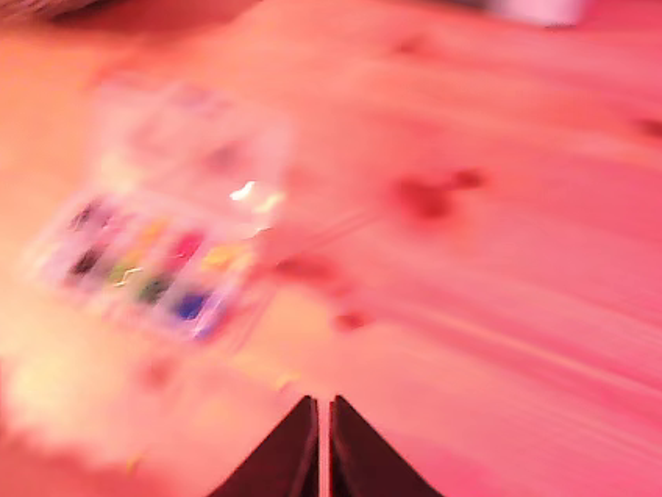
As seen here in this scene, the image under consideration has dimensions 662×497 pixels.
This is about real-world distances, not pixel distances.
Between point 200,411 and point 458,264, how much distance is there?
0.485 ft

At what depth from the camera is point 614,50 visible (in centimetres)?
43.2

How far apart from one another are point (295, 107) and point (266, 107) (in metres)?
0.020

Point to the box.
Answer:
(153, 258)

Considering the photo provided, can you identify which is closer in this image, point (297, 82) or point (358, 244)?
point (358, 244)

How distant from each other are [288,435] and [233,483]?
0.051 ft

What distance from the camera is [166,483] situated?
31.9 centimetres

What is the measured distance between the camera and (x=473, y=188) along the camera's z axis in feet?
1.277

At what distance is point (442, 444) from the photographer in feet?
1.008

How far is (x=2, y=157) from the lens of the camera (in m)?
0.481

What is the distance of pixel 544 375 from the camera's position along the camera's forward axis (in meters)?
0.318

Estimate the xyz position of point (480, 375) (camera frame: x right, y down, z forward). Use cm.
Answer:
(6.8, 5.8, 32.3)

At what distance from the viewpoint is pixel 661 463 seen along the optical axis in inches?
11.29

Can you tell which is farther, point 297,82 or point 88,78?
point 88,78

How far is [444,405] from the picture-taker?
1.043 ft

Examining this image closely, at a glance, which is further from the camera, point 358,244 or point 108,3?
point 108,3

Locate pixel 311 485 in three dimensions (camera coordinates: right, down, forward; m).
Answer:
(-0.003, 0.036, 0.107)

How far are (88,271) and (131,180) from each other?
0.078 m
